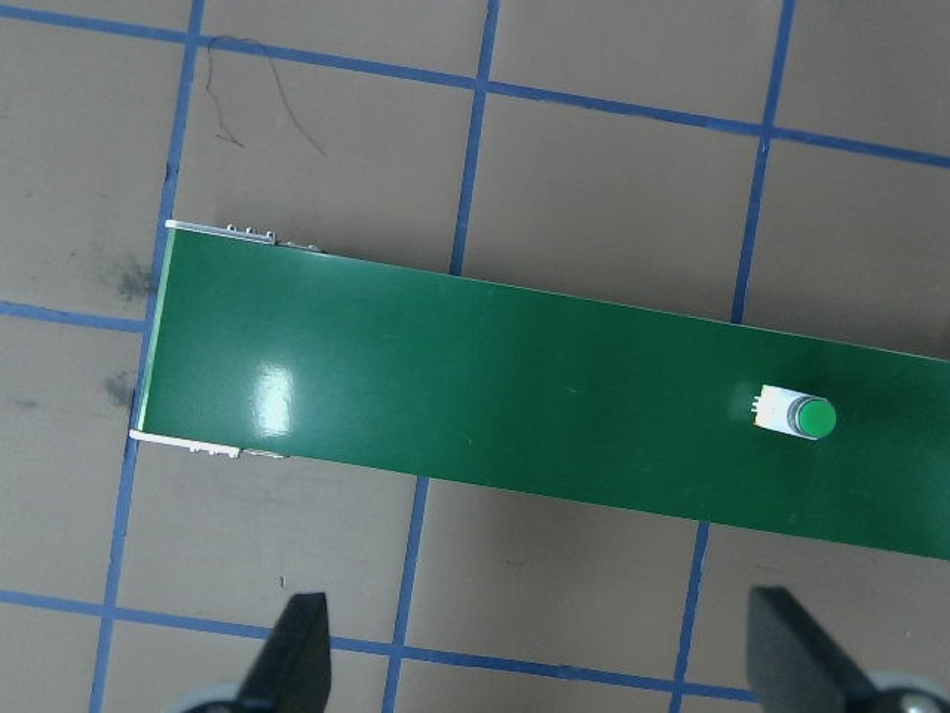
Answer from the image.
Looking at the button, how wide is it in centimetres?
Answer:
Around 3.0 centimeters, I'd say.
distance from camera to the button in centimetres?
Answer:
Maybe 47.2 centimeters.
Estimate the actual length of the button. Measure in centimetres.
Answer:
Roughly 6.1 centimeters at its longest.
